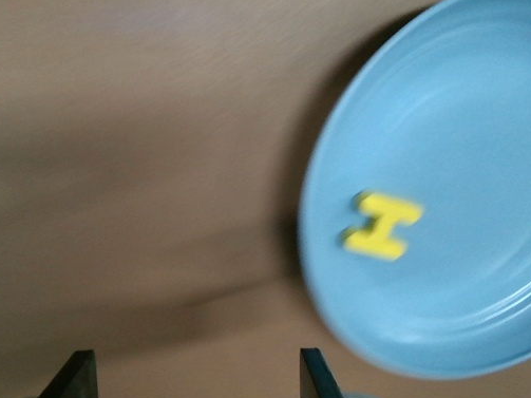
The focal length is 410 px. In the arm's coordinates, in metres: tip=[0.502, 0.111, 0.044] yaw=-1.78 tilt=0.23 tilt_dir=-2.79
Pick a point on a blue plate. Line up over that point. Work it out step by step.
Blue plate: pixel (475, 146)
Going straight down, the gripper lands at: (190, 298)
Gap right in the image ~ 0.146 m
Gap up in the image ~ 0.074 m
Image right, in the arm's axes = (cos(yaw), sin(yaw)) = (cos(-1.78), sin(-1.78)) = (-0.208, -0.978)
Image up, in the arm's axes = (-sin(yaw), cos(yaw)) = (0.978, -0.208)
Move = gap right * image right + gap up * image up = 0.146 * (-0.208, -0.978) + 0.074 * (0.978, -0.208) = (0.042, -0.158) m
New position = tip + move = (0.502, 0.111) + (0.042, -0.158) = (0.544, -0.047) m
Distance to move = sqrt(0.042**2 + (-0.158)**2) = 0.163 m
Lined up before moving (within 0.02 m)? 0.163 >= 0.02, so no
